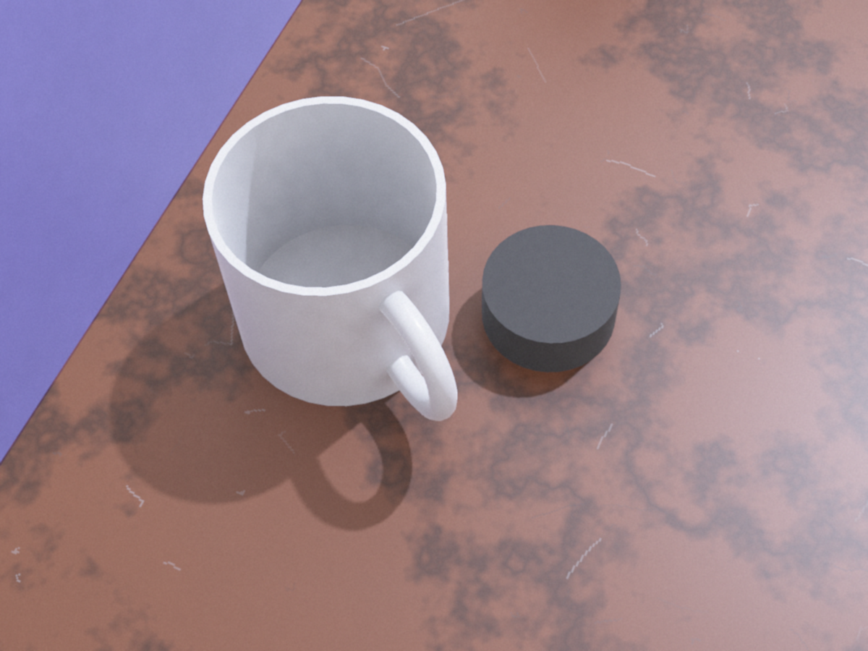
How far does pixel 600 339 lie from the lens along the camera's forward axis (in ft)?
1.700

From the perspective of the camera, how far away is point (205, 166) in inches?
22.80

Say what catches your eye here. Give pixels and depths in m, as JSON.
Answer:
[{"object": "mug", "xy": [331, 229], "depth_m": 0.556}]

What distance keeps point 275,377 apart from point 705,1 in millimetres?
272

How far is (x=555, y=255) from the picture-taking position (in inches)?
20.63

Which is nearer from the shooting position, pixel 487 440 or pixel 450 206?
pixel 487 440

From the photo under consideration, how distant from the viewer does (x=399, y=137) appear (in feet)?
1.612

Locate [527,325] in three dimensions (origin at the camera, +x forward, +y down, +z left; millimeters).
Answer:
(509, 0, -35)

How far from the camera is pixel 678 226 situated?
0.558 metres

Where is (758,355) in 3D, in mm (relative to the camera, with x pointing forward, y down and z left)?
(527, 12, -127)

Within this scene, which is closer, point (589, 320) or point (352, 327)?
point (352, 327)

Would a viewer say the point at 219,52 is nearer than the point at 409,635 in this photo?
No

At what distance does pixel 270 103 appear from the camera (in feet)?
1.954

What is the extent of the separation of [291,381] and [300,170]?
82mm

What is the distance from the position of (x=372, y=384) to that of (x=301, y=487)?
47 mm

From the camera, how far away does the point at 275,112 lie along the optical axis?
48.7 cm

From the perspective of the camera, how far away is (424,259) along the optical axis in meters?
0.463

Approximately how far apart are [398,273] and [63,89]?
503 millimetres
